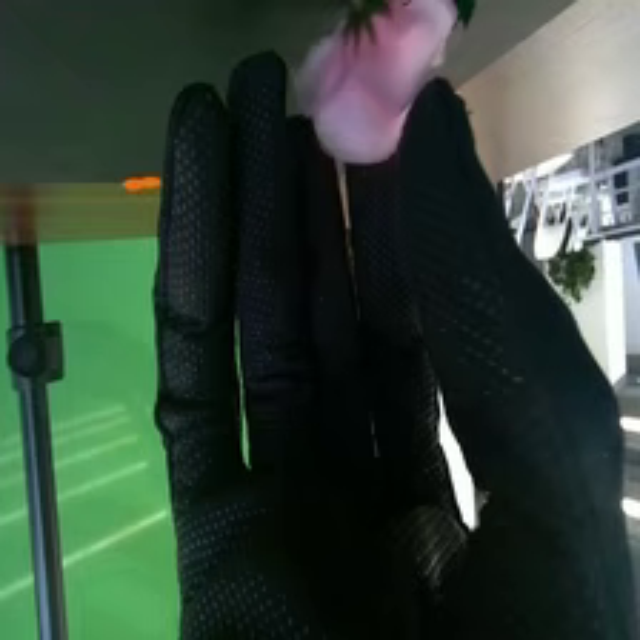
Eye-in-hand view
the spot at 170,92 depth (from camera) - 5 inches
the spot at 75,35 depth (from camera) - 4 inches
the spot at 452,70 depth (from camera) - 7 inches
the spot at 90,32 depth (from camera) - 4 inches
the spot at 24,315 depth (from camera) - 11 inches
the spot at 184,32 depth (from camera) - 5 inches
